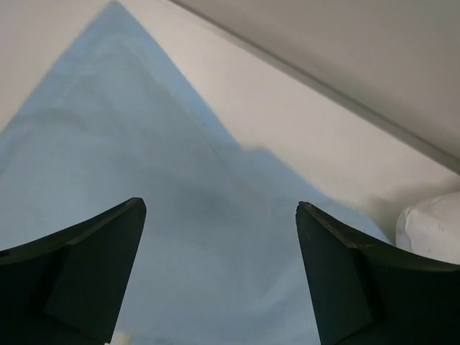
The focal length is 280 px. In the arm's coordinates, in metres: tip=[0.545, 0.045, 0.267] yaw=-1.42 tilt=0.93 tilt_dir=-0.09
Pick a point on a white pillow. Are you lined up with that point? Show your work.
White pillow: pixel (427, 226)
Spot straight below the gripper: (169, 189)
Error right in the picture ≈ 0.327 m
Error up in the picture ≈ -0.046 m
Picture right, in the arm's axes = (cos(yaw), sin(yaw)) = (cos(-1.42), sin(-1.42)) = (0.150, -0.989)
Picture up, in the arm's axes = (-sin(yaw), cos(yaw)) = (0.989, 0.150)
Move = error right × picture right + error up × picture up = 0.327 × (0.150, -0.989) + (-0.046) × (0.989, 0.150) = (0.004, -0.330) m
New position = tip + move = (0.545, 0.045) + (0.004, -0.330) = (0.549, -0.285) m
Distance to move = √(0.004² + (-0.330)²) = 0.330 m
Lined up (within 0.02 m)? 0.330 ≥ 0.02, so no
